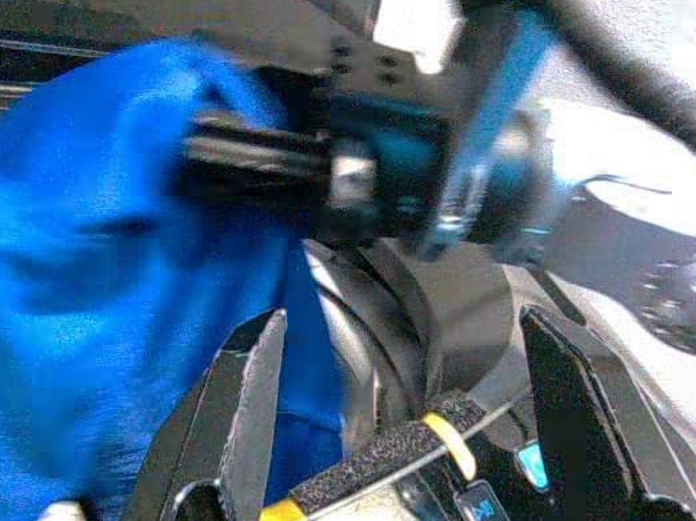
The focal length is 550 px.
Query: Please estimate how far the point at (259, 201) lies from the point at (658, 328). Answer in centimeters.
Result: 13.9
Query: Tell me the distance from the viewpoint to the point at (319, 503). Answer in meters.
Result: 0.178
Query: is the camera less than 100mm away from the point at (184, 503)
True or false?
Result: true
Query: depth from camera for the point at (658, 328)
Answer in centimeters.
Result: 18.4
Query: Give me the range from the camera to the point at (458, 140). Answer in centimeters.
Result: 13.4
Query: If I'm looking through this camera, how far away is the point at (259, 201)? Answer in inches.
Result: 6.4
